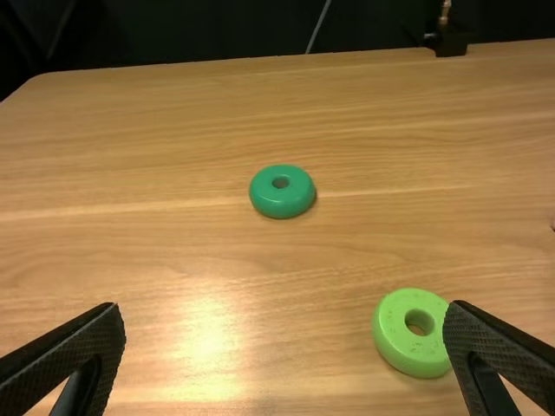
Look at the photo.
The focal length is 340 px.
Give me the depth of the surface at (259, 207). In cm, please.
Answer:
29.0 cm.
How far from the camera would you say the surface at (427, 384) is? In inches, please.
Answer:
7.5 in.
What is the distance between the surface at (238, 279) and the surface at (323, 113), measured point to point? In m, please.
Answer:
0.253 m.
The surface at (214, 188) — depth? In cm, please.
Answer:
32.6 cm.
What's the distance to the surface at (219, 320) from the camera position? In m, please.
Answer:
0.227 m.
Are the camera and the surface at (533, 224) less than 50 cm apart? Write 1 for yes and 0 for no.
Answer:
1
